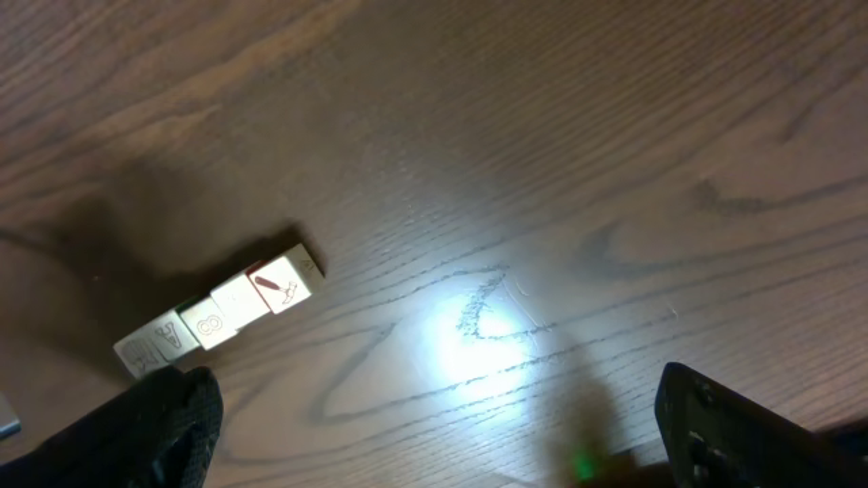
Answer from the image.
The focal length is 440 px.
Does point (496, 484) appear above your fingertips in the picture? No
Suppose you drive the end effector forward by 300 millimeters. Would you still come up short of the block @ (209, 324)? No
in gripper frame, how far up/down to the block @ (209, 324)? Down by 97 millimeters
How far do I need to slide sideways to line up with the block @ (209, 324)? Left by 146 millimeters
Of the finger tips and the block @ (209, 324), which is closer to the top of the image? The block @ (209, 324)
